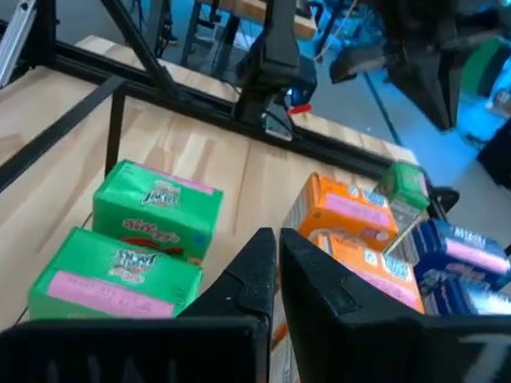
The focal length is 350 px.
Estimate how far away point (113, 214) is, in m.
0.206
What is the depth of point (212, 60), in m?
2.708
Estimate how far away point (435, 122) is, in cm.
33.9
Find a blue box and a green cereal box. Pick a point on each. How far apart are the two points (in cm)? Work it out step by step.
Blue box: at (451, 252), depth: about 27.3 cm
Green cereal box: at (157, 209), depth: about 20.6 cm
Difference across the image: about 21.6 cm
Depth difference = 27.3 - 20.6 = 6.7 cm
Straight-line distance = sqrt(difference across the image^2 + depth difference^2) = sqrt(21.6^2 + 6.7^2) = 22.6 cm
